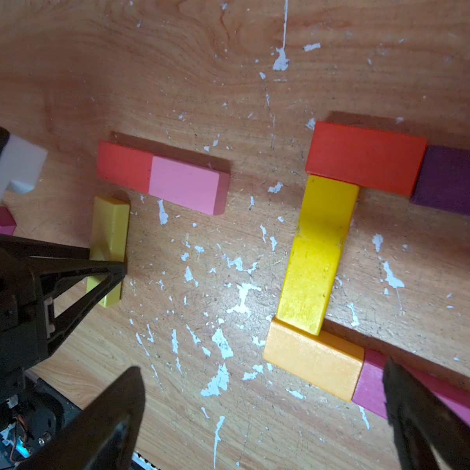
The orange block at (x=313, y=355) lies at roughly 17 centimetres from the camera.
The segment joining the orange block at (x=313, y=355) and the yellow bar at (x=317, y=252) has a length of 6 centimetres.
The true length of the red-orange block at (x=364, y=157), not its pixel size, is 6 centimetres.
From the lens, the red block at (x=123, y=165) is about 21 centimetres away.
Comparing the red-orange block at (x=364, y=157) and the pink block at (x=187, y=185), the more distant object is the pink block.
